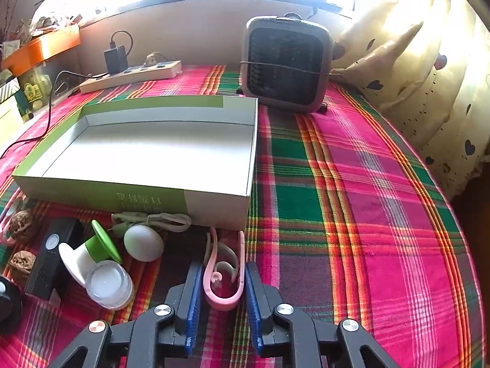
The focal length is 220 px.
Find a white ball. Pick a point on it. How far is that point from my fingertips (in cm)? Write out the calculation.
Where the fingertips would meet: pixel (222, 273), depth: about 12.9 cm
White ball: pixel (143, 242), depth: about 11.9 cm
Ahead = object depth - fingertip depth = 11.9 - 12.9 = -1.0 cm
Right of the fingertips: about -4.6 cm
Down from the fingertips: about -2.0 cm
Straight-line distance = sqrt(ahead^2 + right^2 + down^2) = sqrt((-1.0)^2 + (-4.6)^2 + (-2.0)^2) = 5.1 cm
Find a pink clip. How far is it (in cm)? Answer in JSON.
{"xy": [213, 277], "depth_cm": 11.5}
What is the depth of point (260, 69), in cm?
23.0
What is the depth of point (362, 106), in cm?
32.0
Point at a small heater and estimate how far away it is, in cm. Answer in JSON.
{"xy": [285, 53], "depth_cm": 20.2}
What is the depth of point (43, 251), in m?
0.11
